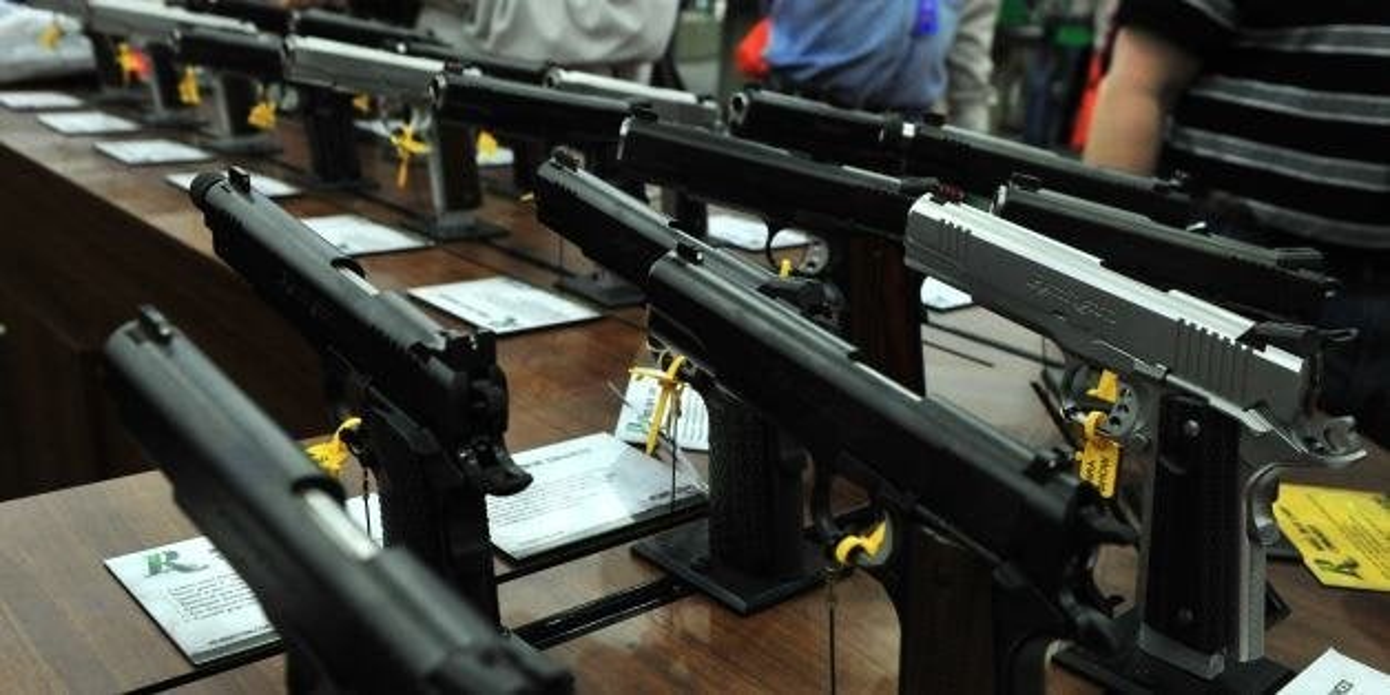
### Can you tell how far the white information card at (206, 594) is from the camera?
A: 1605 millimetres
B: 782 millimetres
B

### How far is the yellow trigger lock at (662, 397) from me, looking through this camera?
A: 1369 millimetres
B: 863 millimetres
B

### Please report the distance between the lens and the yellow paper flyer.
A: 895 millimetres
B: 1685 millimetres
A

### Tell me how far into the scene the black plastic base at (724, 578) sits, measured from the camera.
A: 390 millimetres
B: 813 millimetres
B

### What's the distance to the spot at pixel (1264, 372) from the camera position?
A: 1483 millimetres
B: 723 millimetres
B

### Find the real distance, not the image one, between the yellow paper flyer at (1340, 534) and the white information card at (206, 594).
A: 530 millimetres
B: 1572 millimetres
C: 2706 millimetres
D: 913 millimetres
A

